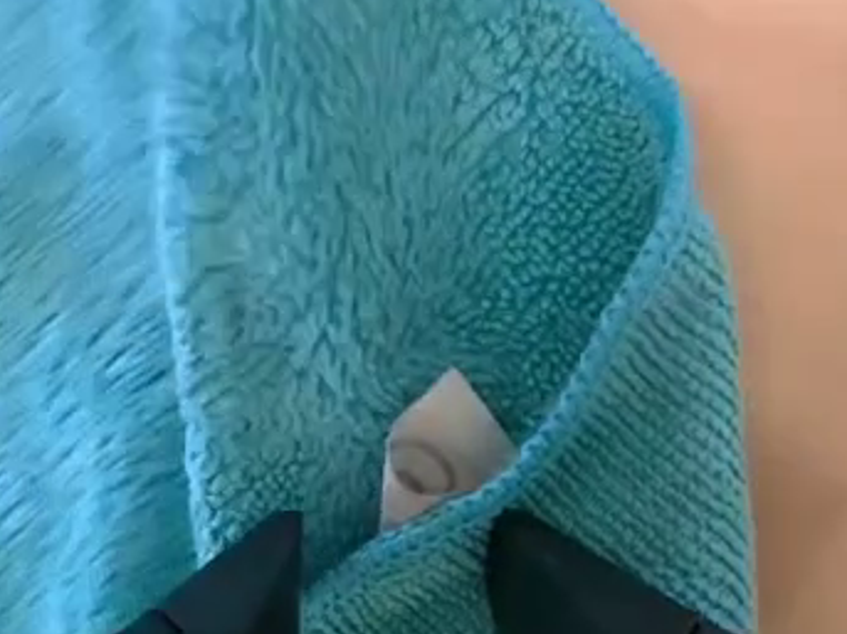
**What is the projected distance from the fingertips to the small white label along the approach direction? A rough figure will do.**
8 mm.

**To point directly at the small white label, which way does the arm need to shift in the wrist camera view, upward or downward?**
Up.

**Quick one: lateral offset from the jaws to the small white label? A rough figure will do.**
Right by 5 mm.

